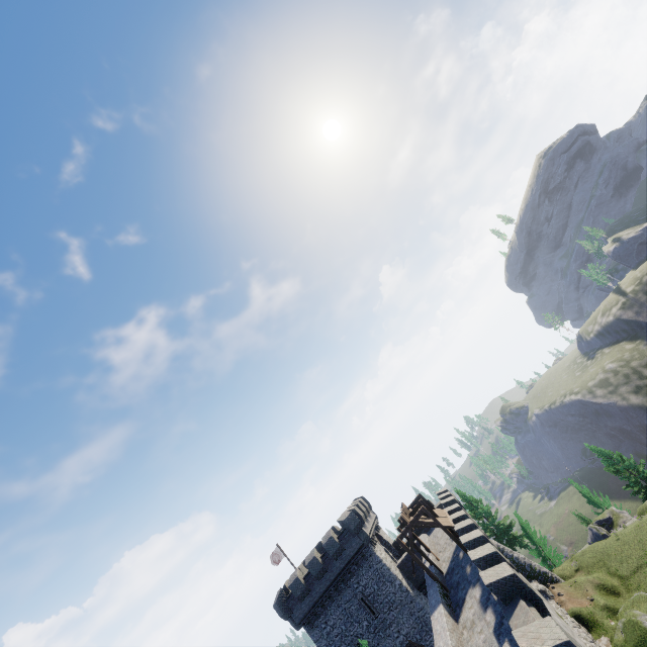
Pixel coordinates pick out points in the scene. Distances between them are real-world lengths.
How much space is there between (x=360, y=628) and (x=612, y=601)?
69.5 feet

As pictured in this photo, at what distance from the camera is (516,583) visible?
13.5 m

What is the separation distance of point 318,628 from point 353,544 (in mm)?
8093

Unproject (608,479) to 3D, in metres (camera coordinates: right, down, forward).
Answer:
(66.97, 36.75, 76.12)

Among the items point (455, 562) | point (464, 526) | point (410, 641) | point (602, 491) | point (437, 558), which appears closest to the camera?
point (464, 526)

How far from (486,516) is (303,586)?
73.4 ft

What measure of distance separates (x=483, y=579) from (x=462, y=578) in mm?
9349

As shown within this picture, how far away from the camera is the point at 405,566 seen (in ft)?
108

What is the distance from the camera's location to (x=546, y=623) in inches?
394

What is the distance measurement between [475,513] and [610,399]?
62001 mm

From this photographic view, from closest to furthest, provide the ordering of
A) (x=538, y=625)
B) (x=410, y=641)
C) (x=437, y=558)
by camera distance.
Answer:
(x=538, y=625)
(x=437, y=558)
(x=410, y=641)

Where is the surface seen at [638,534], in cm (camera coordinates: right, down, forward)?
(2890, 1934, 2969)

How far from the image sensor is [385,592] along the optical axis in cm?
3078

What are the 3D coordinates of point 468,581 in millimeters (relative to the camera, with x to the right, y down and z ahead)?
(9116, 16231, 20328)

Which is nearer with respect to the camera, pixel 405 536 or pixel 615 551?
pixel 405 536

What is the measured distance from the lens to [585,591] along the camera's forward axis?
90.7 feet

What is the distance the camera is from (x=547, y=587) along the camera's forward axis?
29953 mm

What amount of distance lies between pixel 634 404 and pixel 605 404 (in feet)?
20.0

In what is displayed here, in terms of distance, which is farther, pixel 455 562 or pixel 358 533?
pixel 358 533

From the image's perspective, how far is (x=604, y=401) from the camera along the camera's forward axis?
76688mm

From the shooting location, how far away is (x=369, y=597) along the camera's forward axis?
102 ft

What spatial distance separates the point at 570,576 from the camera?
107ft
